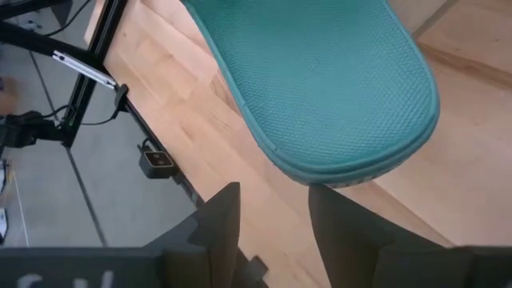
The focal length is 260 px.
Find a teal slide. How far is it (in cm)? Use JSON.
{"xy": [326, 71], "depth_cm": 12.5}
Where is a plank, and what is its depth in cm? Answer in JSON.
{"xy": [466, 40], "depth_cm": 24.1}
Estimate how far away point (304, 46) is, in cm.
13.5
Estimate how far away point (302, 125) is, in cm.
11.1
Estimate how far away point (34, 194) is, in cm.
374.1
